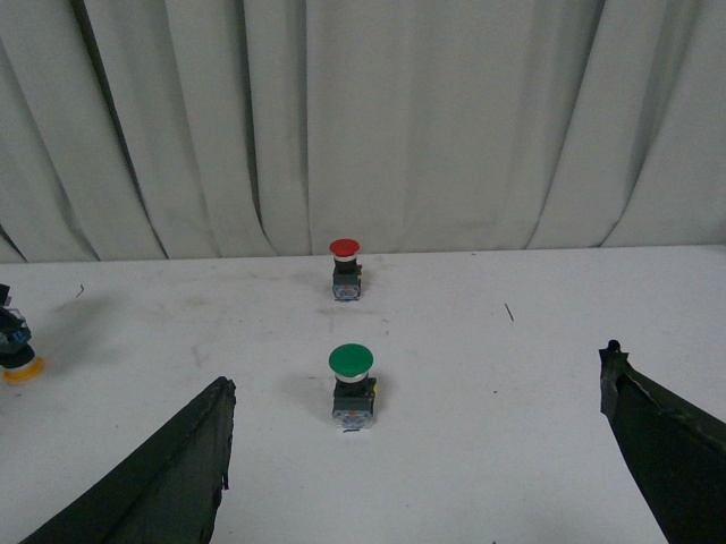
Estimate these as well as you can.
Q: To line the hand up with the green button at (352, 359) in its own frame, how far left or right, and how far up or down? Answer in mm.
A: Left by 18 mm and down by 186 mm.
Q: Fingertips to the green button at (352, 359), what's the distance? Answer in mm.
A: 292 mm.
